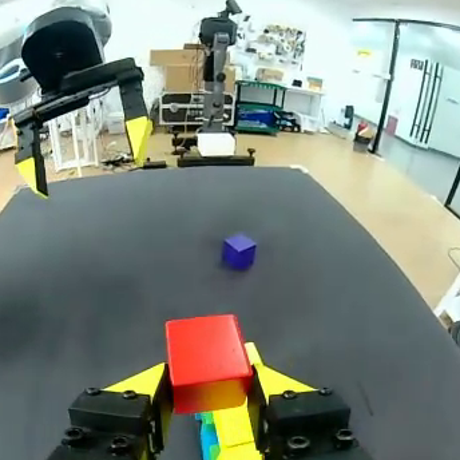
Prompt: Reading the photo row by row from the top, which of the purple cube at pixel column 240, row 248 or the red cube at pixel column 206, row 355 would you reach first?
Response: The purple cube

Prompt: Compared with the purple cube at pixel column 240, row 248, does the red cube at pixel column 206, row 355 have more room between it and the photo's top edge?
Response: Yes

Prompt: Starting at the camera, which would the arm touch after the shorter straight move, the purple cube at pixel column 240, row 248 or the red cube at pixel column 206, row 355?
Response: The red cube

